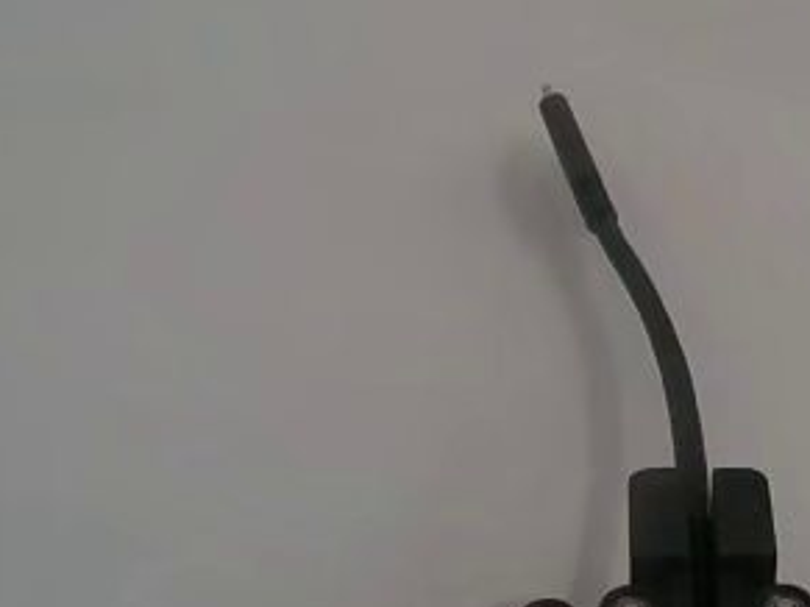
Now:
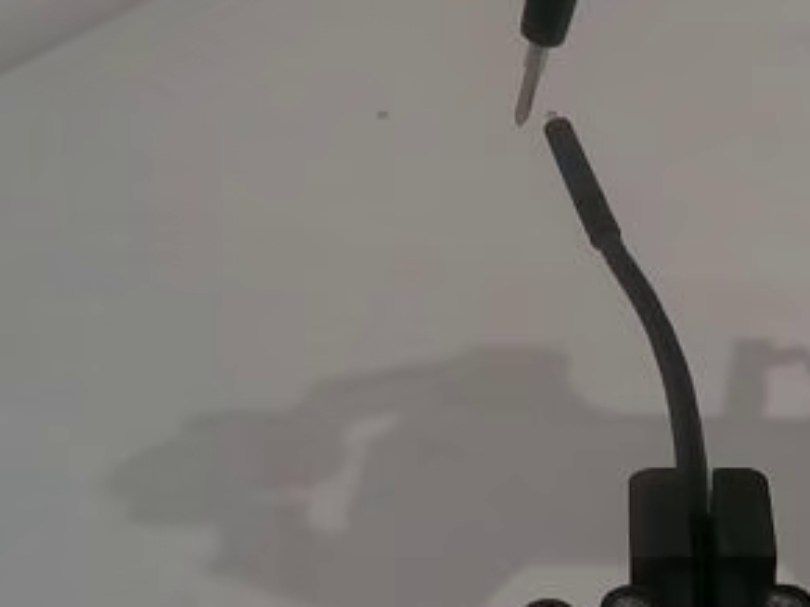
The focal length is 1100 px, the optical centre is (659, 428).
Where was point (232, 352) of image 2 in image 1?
[383, 169]
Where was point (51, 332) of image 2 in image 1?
[154, 116]
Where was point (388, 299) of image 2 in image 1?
[594, 123]
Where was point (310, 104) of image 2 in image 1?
out of view
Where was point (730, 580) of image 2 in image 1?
on the gripper
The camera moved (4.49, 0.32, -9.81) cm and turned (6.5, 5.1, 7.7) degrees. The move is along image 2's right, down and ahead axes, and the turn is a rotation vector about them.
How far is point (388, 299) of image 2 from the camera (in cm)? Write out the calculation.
In image 1: (594, 123)
Lens distortion: small
Without the rotation = (594, 123) rotated by (-6.5, -5.1, -7.7) degrees = (466, 269)
Disparity in x = 466 - 388 = 78 px
Pixels from centre = 466 - 659 = -193 px
Depth = (focal length · move right - pixels from centre · move ahead) / disparity = (1100 · 4.49 - (-193) · (-9.81)) / 78 = (4939 - 1893.33) / 78 = 3045.67 / 78 = 39.0 cm
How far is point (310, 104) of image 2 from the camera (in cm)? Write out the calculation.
In image 1: out of view, so can't triangulate
Estimated depth ≈ 48.0 cm
